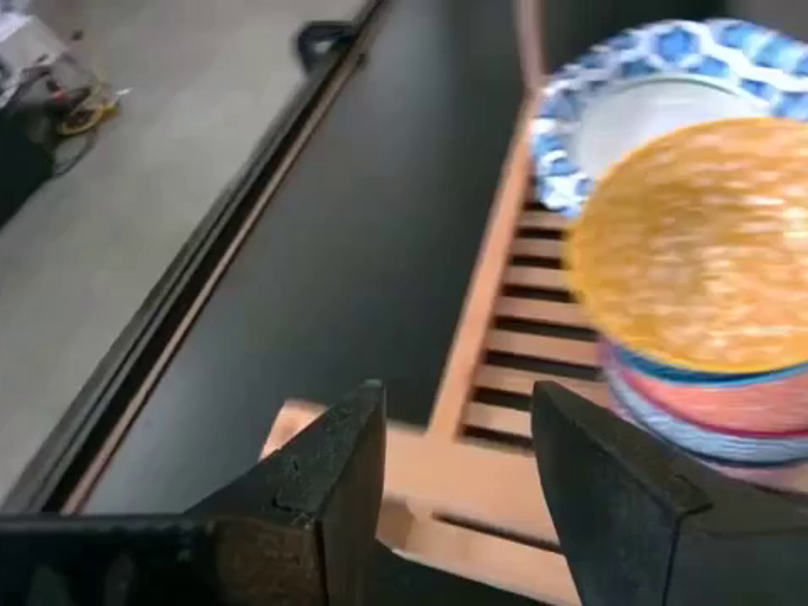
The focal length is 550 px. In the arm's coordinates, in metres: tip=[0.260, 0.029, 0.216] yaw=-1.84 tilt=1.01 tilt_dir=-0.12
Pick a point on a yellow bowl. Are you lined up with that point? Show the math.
Yellow bowl: pixel (751, 238)
Going straight down, the gripper lands at: (532, 584)
Error right in the image ≈ 0.117 m
Error up in the image ≈ 0.115 m
Image right, in the arm's axes = (cos(yaw), sin(yaw)) = (cos(-1.84), sin(-1.84)) = (-0.266, -0.964)
Image up, in the arm's axes = (-sin(yaw), cos(yaw)) = (0.964, -0.266)
Move = error right * image right + error up * image up = 0.117 * (-0.266, -0.964) + 0.115 * (0.964, -0.266) = (0.080, -0.143) m
Goal = tip + move = (0.260, 0.029) + (0.080, -0.143) = (0.340, -0.114) m
Distance to move = sqrt(0.080^2 + (-0.143)^2) = 0.164 m
Lined up (within 0.02 m)? 0.164 >= 0.02, so no
